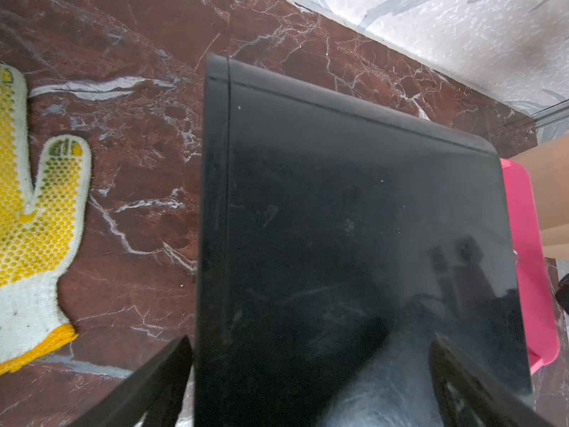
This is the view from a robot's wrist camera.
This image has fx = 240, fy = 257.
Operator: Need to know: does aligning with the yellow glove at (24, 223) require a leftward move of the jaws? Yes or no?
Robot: Yes
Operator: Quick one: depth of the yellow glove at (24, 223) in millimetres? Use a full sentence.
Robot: The z-distance from the camera to the yellow glove at (24, 223) is 184 millimeters.
